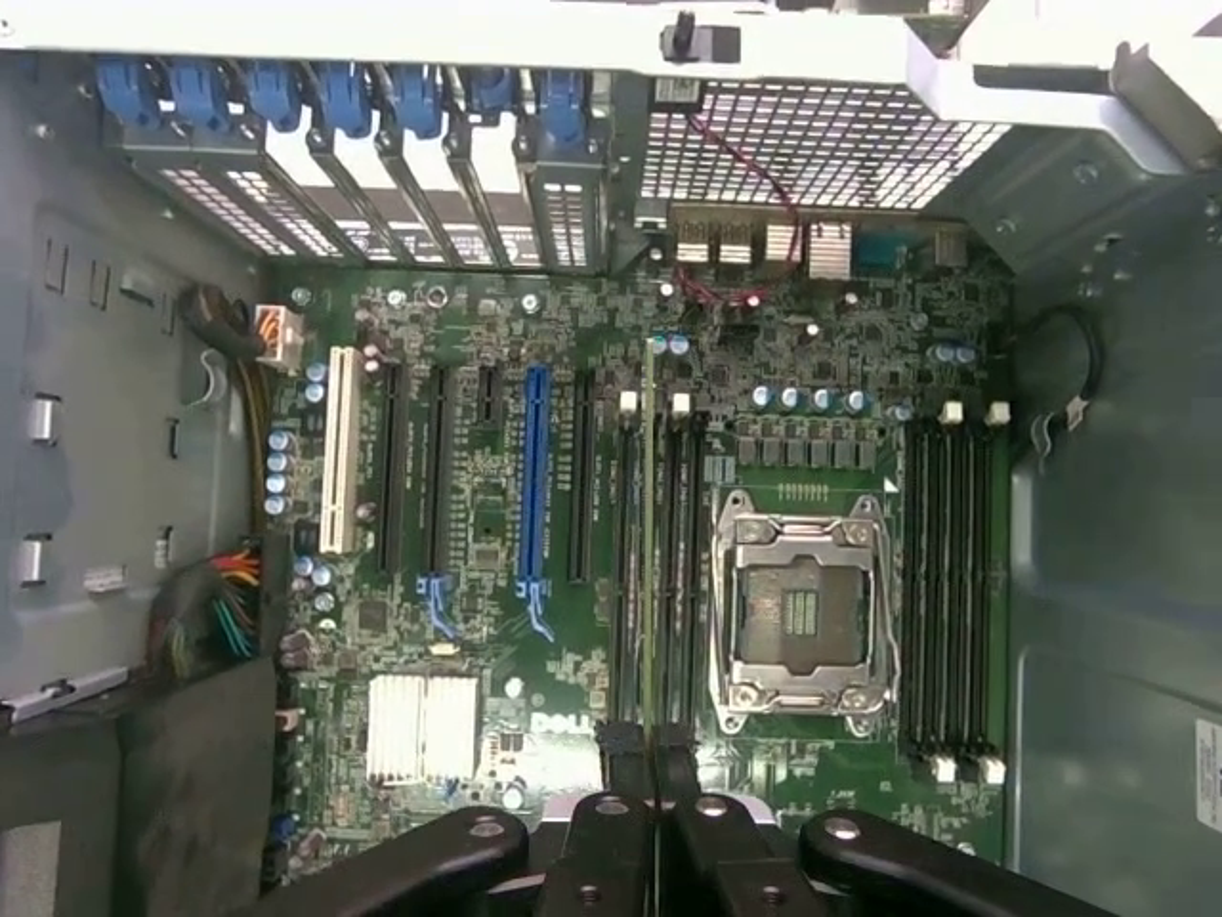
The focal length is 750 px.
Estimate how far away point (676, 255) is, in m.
0.318
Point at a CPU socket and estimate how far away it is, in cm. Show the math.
Pixel: (799, 629)
Endpoints: (802, 516), (802, 713)
Apparent span = 713 - 516 = 197 px
Actual span ~ 8.3 cm
Depth = focal length * actual span / apparent span = 750 * 8.3 / 197 = 31.6 cm
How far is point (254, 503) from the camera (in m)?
0.325
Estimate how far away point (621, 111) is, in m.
0.227
